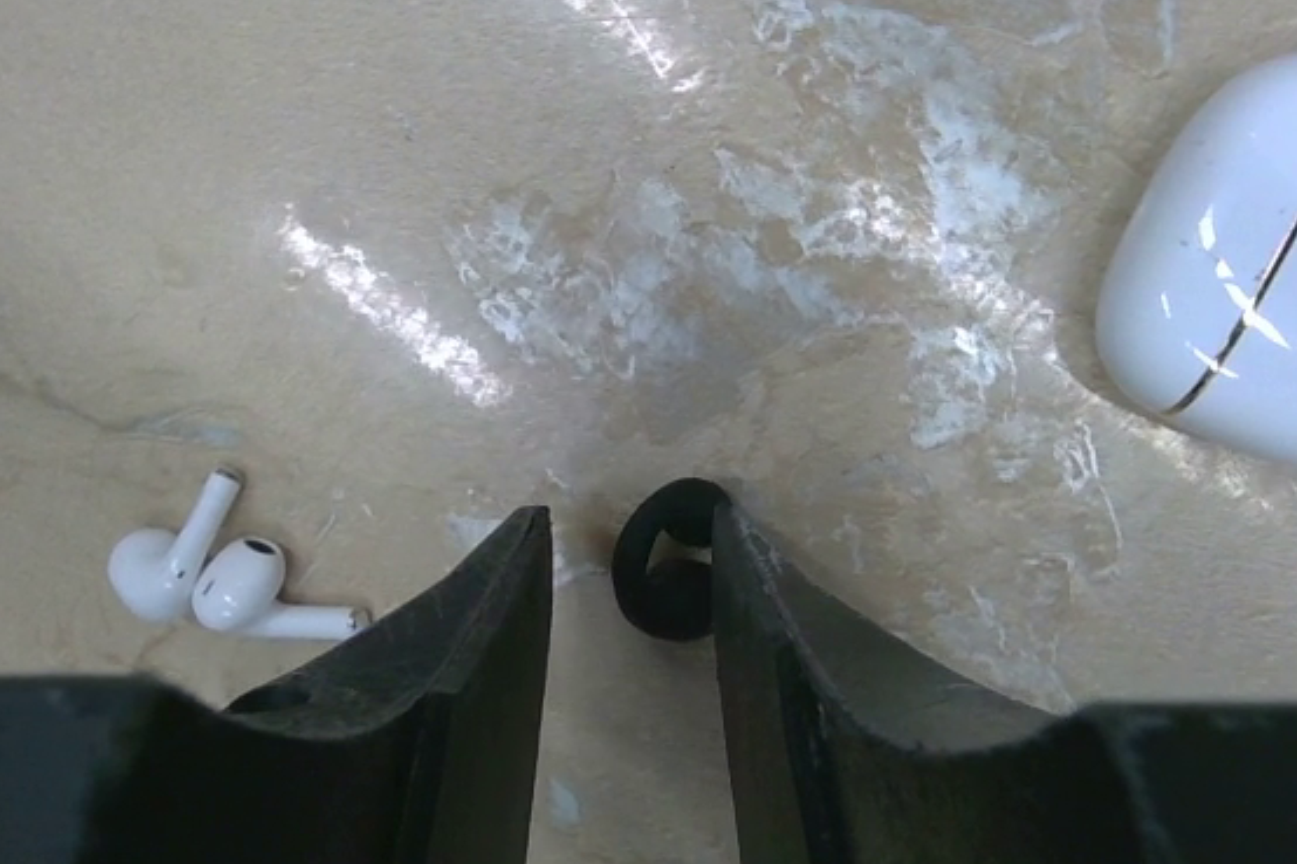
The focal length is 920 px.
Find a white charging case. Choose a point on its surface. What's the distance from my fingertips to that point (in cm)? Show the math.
Where the fingertips would meet: at (628, 528), depth ≈ 14.9 cm
White charging case: at (1234, 291), depth ≈ 12.0 cm
Forward = object depth - fingertip depth = 12.0 - 14.9 = -2.9 cm
Right of the fingertips ≈ 8.0 cm
Down from the fingertips ≈ -3.4 cm
Total distance = √(forward² + right² + down²) = √((-2.9)² + 8.0² + (-3.4)²) = 9.2 cm
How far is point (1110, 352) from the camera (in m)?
0.134
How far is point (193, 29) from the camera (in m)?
0.169
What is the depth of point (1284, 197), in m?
0.118
